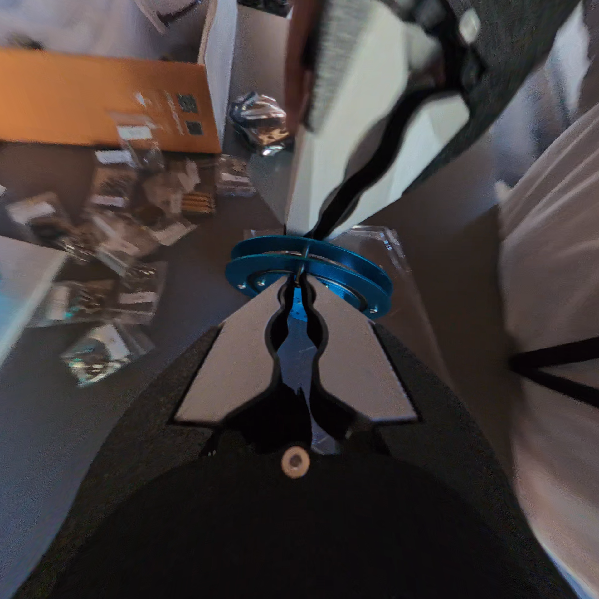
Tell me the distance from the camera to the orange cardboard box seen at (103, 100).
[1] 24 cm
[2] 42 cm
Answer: 1
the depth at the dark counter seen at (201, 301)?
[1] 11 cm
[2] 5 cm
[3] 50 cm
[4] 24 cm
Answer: 4
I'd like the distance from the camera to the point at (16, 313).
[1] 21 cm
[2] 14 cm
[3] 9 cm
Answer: 1
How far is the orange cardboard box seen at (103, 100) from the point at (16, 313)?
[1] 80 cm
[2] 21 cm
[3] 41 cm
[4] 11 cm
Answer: 2
